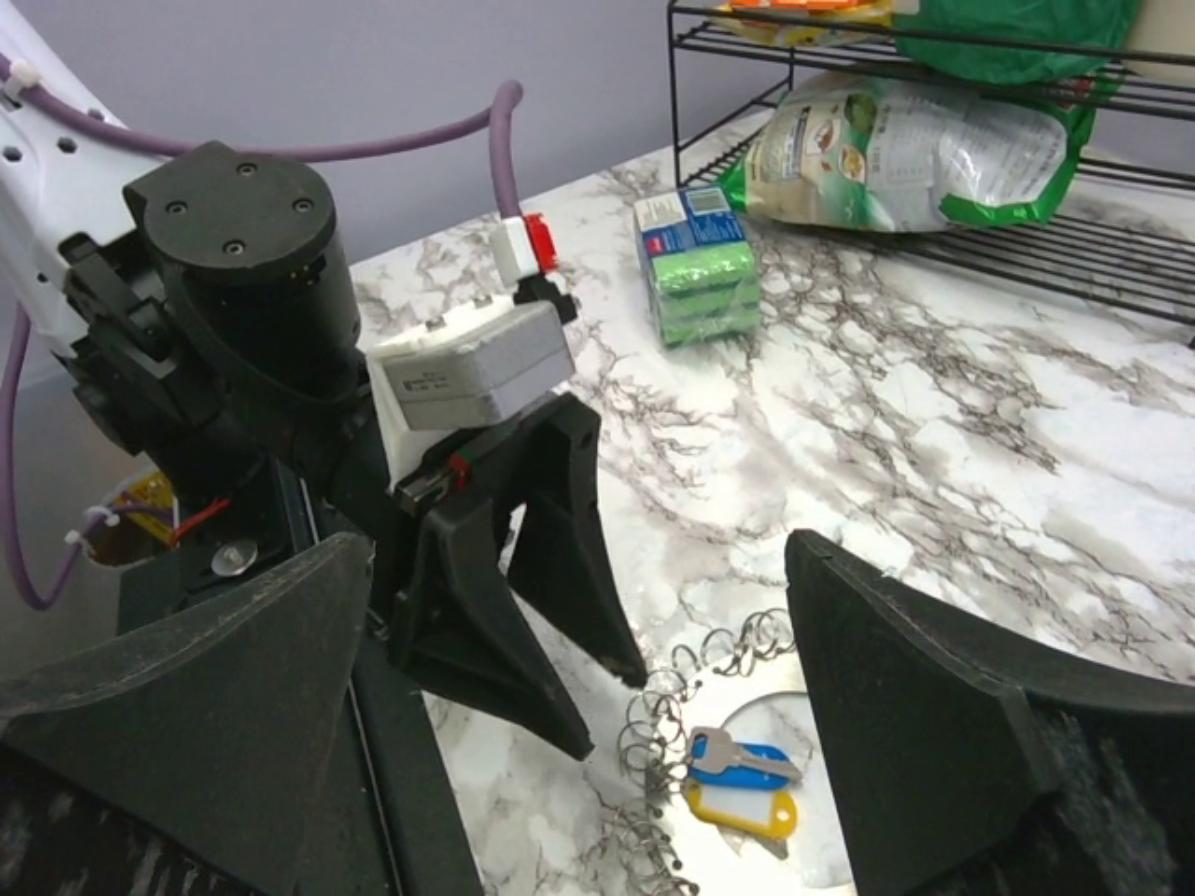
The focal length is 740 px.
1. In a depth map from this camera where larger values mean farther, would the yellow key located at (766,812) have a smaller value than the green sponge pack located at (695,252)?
yes
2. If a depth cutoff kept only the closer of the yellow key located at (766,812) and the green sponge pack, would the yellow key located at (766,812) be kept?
yes
